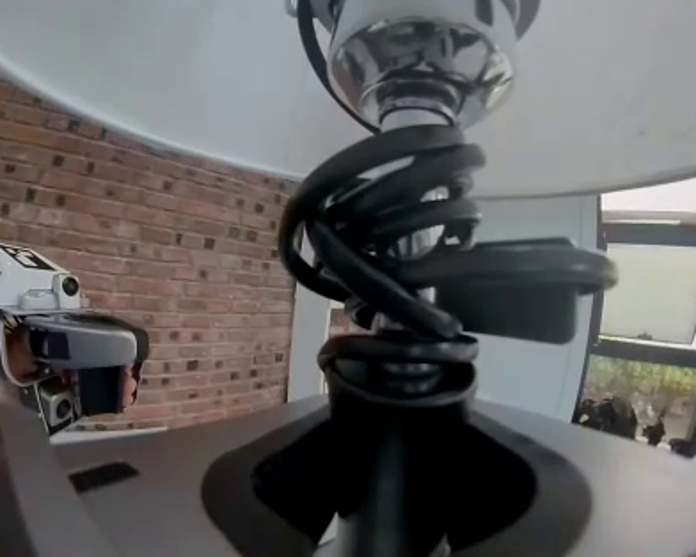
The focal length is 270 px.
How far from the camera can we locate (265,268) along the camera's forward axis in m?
1.168

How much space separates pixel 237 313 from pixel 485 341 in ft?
5.218

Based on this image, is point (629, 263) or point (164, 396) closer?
point (164, 396)

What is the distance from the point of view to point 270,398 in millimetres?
1235

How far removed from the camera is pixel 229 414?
43.59 inches

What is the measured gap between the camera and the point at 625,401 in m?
1.098

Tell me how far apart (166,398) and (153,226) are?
640 millimetres

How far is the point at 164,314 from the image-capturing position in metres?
0.924

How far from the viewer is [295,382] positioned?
1169 mm

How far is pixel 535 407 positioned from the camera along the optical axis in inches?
56.66

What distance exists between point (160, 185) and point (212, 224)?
236 millimetres

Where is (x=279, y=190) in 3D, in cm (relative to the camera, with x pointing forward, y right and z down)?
(116.4, -31.1, -38.6)

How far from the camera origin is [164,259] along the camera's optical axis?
0.906 m

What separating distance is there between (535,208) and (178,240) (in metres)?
2.045

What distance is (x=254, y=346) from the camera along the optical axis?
46.09 inches

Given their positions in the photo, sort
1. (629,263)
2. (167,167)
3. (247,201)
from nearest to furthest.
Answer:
(167,167) < (247,201) < (629,263)

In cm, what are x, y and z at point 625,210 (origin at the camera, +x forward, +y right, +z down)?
(123.6, 191.8, -46.9)

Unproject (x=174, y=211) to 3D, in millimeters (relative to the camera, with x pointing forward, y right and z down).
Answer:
(908, -637, -232)

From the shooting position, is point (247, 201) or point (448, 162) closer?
point (448, 162)

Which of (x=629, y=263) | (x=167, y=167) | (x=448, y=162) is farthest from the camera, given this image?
(x=629, y=263)

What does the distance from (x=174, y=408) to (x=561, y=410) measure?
211.0cm

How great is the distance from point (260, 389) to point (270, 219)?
76.6 centimetres

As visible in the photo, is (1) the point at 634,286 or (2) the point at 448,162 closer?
(2) the point at 448,162
